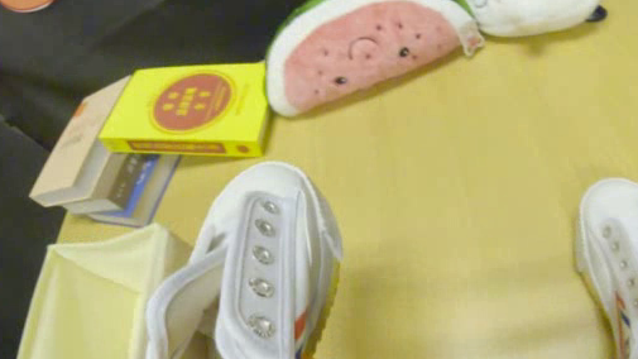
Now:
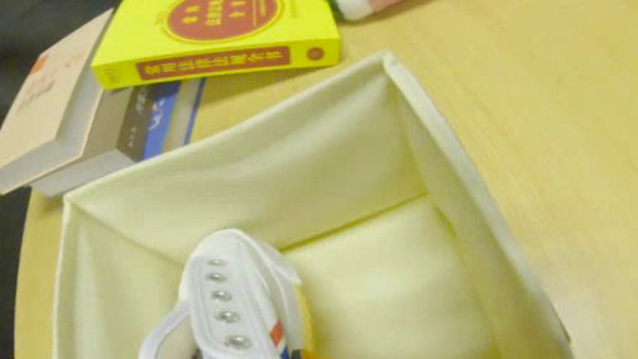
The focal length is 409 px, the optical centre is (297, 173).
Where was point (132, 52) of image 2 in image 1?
[124, 131]
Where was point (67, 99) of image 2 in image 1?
[86, 153]
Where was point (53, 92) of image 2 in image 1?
[80, 144]
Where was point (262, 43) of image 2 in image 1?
[204, 138]
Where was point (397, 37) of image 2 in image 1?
[309, 136]
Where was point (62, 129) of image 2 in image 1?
[79, 177]
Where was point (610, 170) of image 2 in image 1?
[389, 289]
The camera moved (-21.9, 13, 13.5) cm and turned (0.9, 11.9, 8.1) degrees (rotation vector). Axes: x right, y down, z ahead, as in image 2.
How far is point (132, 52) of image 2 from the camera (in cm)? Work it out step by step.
Same point in image 1: (124, 131)
Lens distortion: too large to triangulate
Depth by eye: about 39.2 cm
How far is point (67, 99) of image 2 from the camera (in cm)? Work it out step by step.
Same point in image 1: (86, 153)
Lens distortion: too large to triangulate
Depth by eye: about 37.9 cm
